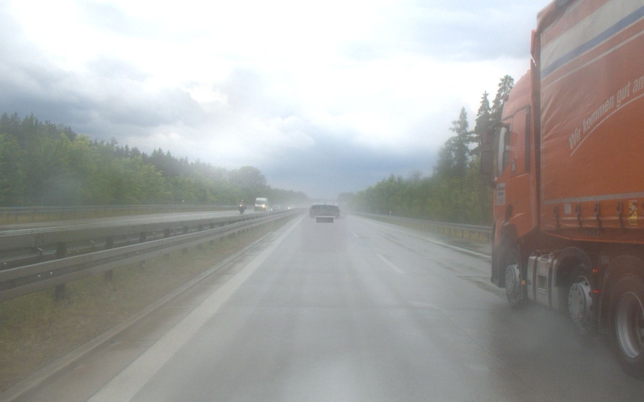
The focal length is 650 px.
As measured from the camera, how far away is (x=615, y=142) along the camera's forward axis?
6470 millimetres

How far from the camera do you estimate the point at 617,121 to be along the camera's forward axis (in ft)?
20.9

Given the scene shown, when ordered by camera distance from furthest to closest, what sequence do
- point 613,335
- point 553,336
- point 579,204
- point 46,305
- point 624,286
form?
point 46,305
point 553,336
point 579,204
point 624,286
point 613,335

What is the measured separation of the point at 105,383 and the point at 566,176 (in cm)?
544

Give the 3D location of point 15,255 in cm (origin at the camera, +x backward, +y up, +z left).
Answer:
(-845, -66, 392)

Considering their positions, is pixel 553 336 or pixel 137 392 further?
pixel 553 336

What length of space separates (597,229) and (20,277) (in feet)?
20.0

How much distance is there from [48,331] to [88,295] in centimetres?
219

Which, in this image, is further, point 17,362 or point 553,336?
point 553,336

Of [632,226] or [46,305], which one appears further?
[46,305]

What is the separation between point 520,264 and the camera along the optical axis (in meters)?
9.01

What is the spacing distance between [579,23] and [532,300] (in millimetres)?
3522

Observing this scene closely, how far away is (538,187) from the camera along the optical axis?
8.73 meters

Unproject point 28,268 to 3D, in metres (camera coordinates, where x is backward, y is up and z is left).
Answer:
(-8.59, -0.84, 3.80)

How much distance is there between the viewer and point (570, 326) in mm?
7732

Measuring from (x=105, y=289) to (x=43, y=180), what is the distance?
125 feet

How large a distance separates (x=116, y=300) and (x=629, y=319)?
21.8 ft

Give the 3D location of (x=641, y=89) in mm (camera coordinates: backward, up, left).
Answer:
(-5938, 983, -2937)

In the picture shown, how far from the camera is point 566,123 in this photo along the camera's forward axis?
7726mm

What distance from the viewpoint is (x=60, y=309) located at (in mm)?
8270

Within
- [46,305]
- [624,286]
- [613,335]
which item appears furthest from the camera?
[46,305]

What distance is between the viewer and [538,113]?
29.1ft

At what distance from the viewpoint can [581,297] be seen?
766 centimetres
